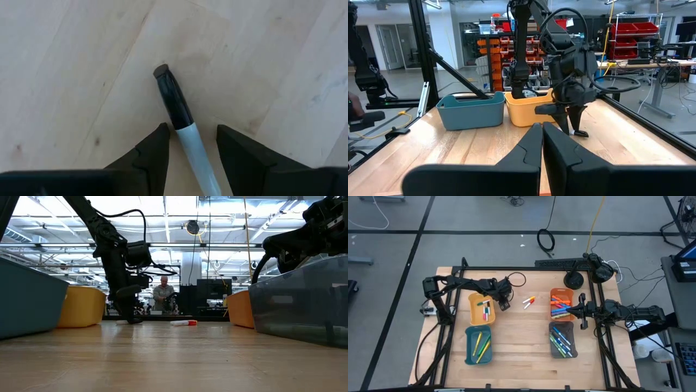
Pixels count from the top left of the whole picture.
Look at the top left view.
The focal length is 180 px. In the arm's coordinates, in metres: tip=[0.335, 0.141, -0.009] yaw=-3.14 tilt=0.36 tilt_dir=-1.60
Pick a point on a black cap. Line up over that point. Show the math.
Black cap: at (175, 106)
Spot straight below the gripper: (191, 130)
Gap right in the picture ≈ -0.010 m
Gap up in the picture ≈ 0.015 m
Picture right, in the arm's axes = (cos(yaw), sin(yaw)) = (cos(-3.14), sin(-3.14)) = (-1.000, -0.002)
Picture up, in the arm's axes = (-sin(yaw), cos(yaw)) = (0.002, -1.000)
Move = gap right × picture right + gap up × picture up = -0.010 × (-1.000, -0.002) + 0.015 × (0.002, -1.000) = (0.010, -0.015) m
New position = tip + move = (0.335, 0.141) + (0.010, -0.015) = (0.345, 0.126) m
Length of the move = √(0.010² + (-0.015)²) = 0.018 m
Lined up before the move (within 0.02 m)? 0.018 < 0.02, so yes
